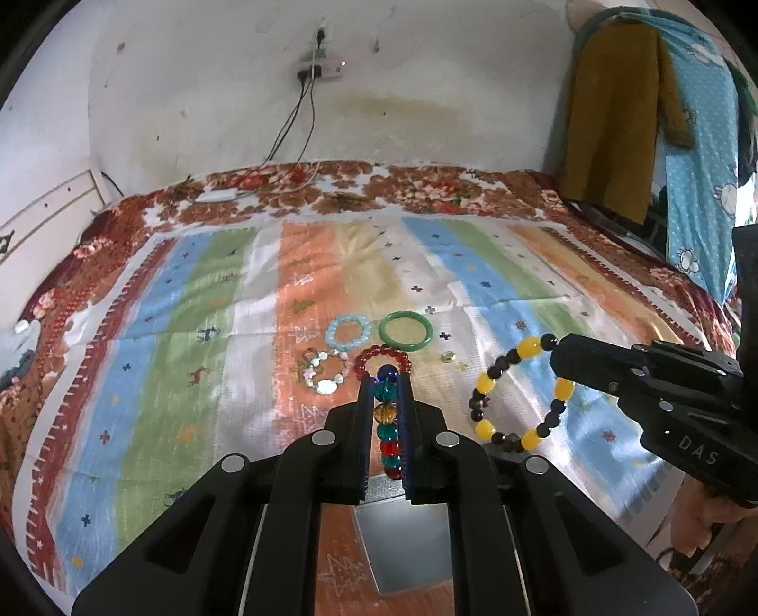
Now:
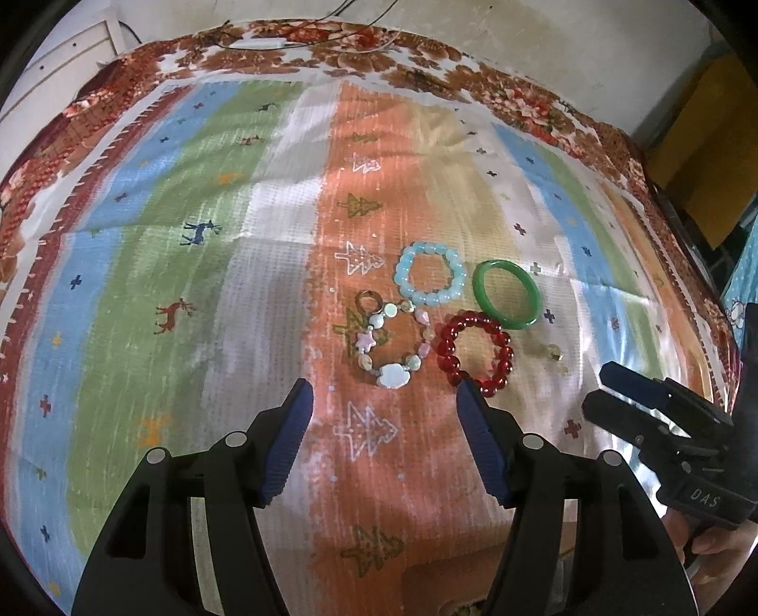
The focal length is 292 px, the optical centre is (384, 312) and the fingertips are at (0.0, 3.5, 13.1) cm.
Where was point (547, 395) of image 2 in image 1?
[450, 385]
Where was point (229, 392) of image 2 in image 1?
[233, 406]
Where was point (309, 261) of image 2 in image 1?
[273, 340]
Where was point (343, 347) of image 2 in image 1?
[296, 378]
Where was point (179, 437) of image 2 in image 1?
[203, 432]
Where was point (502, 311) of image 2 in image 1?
[403, 341]
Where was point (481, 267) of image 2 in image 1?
[384, 321]
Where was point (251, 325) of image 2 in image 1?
[243, 374]
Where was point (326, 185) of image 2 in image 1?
[279, 298]
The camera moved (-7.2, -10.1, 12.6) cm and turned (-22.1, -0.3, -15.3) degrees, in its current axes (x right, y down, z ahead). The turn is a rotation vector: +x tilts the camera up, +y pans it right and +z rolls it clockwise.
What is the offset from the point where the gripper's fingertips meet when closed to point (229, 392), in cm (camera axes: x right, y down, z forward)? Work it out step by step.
Same point in image 1: (233, 406)
Lens distortion: large, but it has little effect on this depth
Corrected for the turn = (233, 406) rotated by (22.1, 0.3, 15.3) degrees = (234, 250)
Disparity in y = 250 - 392 = -142 px
Pixels from centre = 250 - 312 = -62 px
Depth = (focal length × move down - pixels from centre × move ahead) / disparity = (292 × (-10.1) - (-62) × 12.6) / (-142) = (-2949.2 - (-781.2)) / (-142) = -2168 / (-142) = 15.3 cm
Right of the camera ≈ -9.3 cm
Down from the camera ≈ 4.8 cm
From the fingertips = (right, down, depth) - fingertips = (-9.3, 4.8, 15.3) - (0.0, 3.5, 13.1) = (-9.3, 1.3, 2.2) cm
If I closed now, would that point be between the fingertips? no
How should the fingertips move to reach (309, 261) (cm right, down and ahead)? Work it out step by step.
Same point in image 1: (273, 340)
Lens distortion: small
Corrected for the turn = (273, 340) rotated by (22.1, 0.3, 15.3) degrees = (280, 193)
Disparity in y = 193 - 261 = -68 px
Pixels from centre = 193 - 312 = -119 px
Depth = (focal length × move down - pixels from centre × move ahead) / disparity = (292 × (-10.1) - (-119) × 12.6) / (-68) = (-2949.2 - (-1499.4)) / (-68) = -1449.8 / (-68) = 21.3 cm
Right of the camera ≈ -5.6 cm
Down from the camera ≈ -3.9 cm
From the fingertips = (right, down, depth) - fingertips = (-5.6, -3.9, 21.3) - (0.0, 3.5, 13.1) = (-5.6, -7.4, 8.2) cm
If I closed now, would that point be between the fingertips? no
